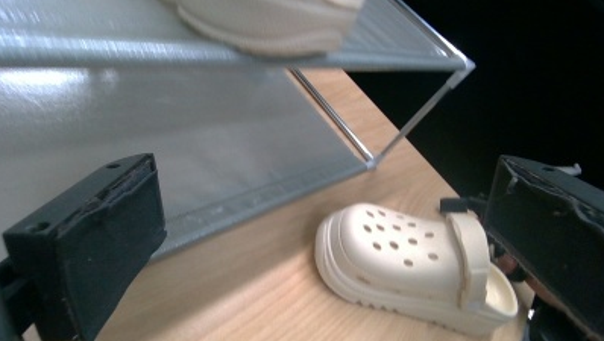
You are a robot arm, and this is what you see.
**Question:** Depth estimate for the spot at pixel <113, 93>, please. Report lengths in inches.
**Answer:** Depth: 13.9 inches.

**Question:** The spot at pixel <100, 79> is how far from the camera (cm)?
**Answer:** Roughly 35.8 centimeters from the viewpoint.

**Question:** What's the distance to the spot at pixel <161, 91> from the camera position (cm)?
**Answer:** 39.1 centimeters.

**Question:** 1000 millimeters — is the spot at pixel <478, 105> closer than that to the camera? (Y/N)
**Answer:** Y.

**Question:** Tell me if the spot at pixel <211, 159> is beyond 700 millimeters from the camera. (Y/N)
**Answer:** N.

